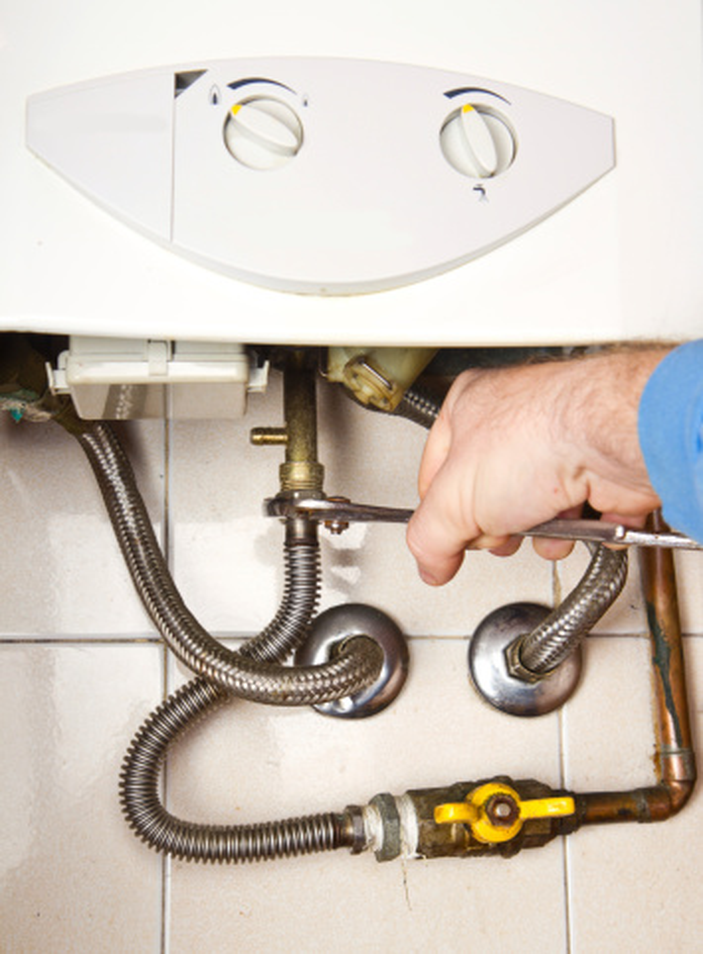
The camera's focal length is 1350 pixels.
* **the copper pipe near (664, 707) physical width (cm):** 1.8
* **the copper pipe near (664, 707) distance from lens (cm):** 74.7
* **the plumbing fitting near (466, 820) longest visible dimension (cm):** 10.8
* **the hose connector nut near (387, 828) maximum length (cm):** 3.5
